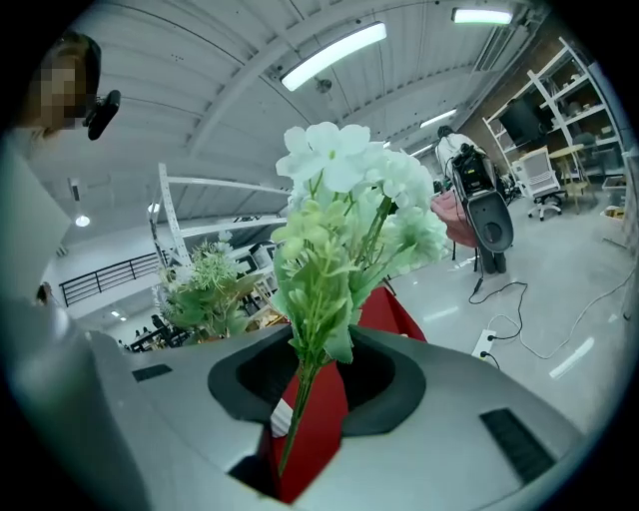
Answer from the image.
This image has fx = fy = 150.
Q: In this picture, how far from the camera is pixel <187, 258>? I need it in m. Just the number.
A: 0.682
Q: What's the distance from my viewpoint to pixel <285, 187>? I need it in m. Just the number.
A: 3.914
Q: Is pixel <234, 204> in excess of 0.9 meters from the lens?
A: Yes.
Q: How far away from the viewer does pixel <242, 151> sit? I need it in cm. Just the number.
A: 200.1
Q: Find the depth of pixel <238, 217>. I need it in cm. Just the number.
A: 194.0
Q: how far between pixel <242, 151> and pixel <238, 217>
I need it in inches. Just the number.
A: 45.0
